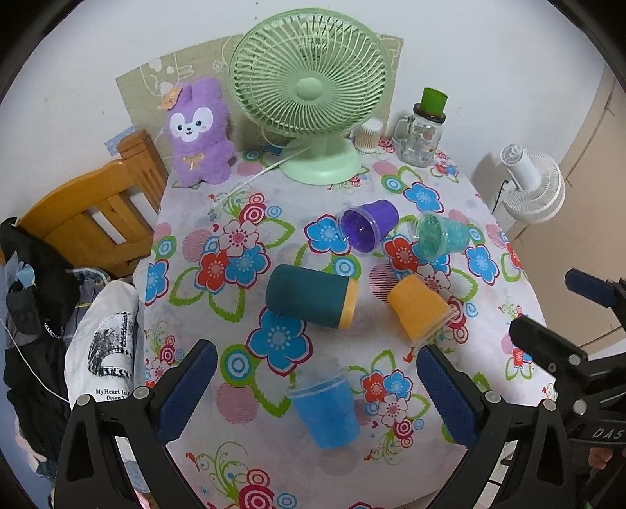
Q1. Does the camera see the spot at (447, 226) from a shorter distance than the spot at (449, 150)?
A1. yes

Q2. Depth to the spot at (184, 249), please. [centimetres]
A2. 37.5 cm

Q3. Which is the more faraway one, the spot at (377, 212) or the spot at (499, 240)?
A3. the spot at (499, 240)

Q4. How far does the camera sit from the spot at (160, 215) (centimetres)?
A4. 41.5 cm

